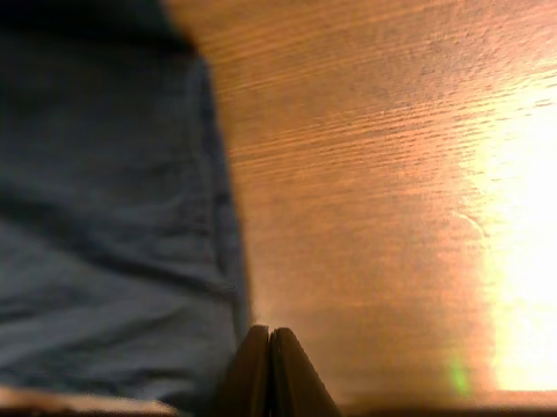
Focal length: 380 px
**Question:** At what distance from the camera does the surface at (55, 342) appear?
(A) 277 centimeters
(B) 29 centimeters
(C) 131 centimeters
(D) 62 centimeters
**Answer:** B

**Question:** At what distance from the camera does the clothes at (53, 197) appear?
(A) 73 centimeters
(B) 39 centimeters
(C) 137 centimeters
(D) 21 centimeters
**Answer:** D

**Question:** At what distance from the camera does the surface at (59, 319) appear?
(A) 28 centimeters
(B) 46 centimeters
**Answer:** A

**Question:** At what distance from the camera does the surface at (378, 218) appear?
(A) 31 centimeters
(B) 19 centimeters
(C) 11 centimeters
**Answer:** B

**Question:** At what distance from the camera does the surface at (486, 21) appear?
(A) 35 centimeters
(B) 21 centimeters
(C) 57 centimeters
(D) 13 centimeters
**Answer:** D

**Question:** At what distance from the camera does the surface at (445, 178) appear?
(A) 9 centimeters
(B) 5 centimeters
(C) 17 centimeters
(D) 31 centimeters
**Answer:** C

